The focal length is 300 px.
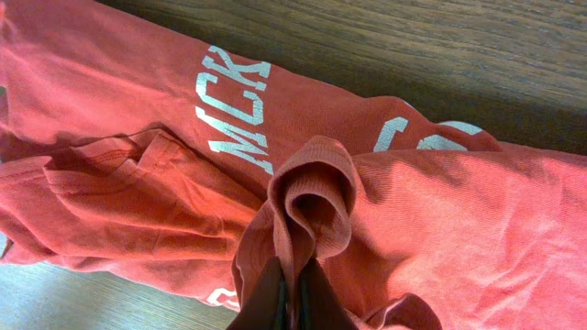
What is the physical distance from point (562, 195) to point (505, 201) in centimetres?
2.6

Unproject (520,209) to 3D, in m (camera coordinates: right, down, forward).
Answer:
(0.111, 0.022, 0.142)

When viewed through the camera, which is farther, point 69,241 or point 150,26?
point 69,241

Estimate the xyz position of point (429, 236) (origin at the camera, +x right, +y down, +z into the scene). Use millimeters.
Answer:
(70, 37, 150)

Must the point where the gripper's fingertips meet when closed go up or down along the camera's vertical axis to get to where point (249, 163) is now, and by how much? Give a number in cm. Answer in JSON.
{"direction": "up", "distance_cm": 3.5}

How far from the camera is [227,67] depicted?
0.167m

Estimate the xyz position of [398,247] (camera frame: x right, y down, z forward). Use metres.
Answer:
(0.056, 0.044, 0.155)

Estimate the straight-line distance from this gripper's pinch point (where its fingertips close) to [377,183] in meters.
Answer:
0.064

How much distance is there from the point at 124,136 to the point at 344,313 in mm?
179

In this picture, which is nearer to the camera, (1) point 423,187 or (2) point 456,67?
(1) point 423,187

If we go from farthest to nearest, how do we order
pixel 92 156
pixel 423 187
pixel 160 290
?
pixel 160 290
pixel 92 156
pixel 423 187

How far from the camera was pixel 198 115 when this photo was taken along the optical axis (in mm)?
166

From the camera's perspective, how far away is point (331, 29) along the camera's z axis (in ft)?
0.560

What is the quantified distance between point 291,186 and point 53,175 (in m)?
0.176

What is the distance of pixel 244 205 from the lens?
18.0 cm

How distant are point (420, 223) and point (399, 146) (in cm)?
4.1

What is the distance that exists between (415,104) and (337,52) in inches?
2.12

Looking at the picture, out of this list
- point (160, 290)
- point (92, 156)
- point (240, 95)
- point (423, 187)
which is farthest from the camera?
point (160, 290)

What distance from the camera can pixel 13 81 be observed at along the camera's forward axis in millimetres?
182

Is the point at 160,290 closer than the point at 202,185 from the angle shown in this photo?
No

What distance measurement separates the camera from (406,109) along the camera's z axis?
161 mm

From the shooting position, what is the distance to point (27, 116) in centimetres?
19.0

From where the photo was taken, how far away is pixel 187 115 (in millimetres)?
167

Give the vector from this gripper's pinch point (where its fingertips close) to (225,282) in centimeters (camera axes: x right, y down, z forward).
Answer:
(-4.7, 5.0, 11.8)

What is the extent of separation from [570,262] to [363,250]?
0.107 meters

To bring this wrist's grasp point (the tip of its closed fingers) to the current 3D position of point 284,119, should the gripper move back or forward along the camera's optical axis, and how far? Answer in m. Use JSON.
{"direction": "forward", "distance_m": 0.066}

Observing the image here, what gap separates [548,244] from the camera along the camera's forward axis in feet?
0.490
